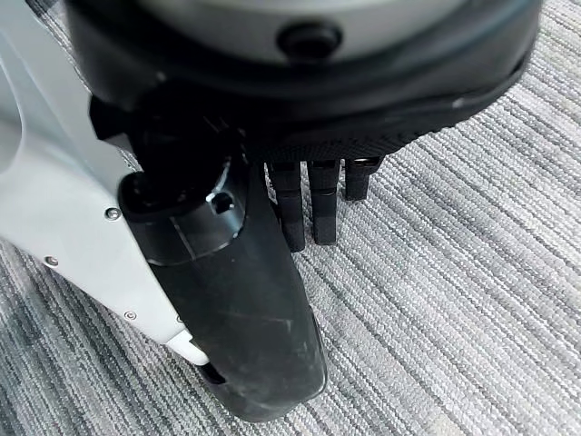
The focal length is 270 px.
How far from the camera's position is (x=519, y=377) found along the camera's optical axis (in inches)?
6.24

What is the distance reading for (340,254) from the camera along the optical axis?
0.620ft

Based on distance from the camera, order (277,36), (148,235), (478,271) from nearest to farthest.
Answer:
(277,36) < (148,235) < (478,271)

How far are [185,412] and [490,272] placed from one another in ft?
0.72

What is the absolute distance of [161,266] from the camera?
66 mm

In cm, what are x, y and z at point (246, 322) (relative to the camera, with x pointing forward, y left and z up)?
(7.9, 1.2, -2.7)

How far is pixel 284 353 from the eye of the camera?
94 mm

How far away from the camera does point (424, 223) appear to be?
18.5 cm

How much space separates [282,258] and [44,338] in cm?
24.3

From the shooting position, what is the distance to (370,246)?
0.19 m

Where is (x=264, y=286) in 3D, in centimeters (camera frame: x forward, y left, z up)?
(7.5, 0.7, -1.6)

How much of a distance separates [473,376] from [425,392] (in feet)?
0.10

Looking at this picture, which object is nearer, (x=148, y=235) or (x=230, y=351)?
(x=148, y=235)

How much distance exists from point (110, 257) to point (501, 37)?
5.13 inches

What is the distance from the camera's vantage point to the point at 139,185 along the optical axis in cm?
6.5

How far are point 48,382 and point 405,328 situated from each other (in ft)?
0.85

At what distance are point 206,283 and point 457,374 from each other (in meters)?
0.17

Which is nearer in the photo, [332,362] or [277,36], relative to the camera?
[277,36]

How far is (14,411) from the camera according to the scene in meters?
0.20

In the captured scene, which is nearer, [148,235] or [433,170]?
[148,235]

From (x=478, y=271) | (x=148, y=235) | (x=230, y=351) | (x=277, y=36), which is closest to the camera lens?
(x=277, y=36)

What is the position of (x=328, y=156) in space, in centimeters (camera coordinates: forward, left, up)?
(6.7, -0.9, 1.7)

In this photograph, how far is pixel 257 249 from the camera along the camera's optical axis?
0.07 meters
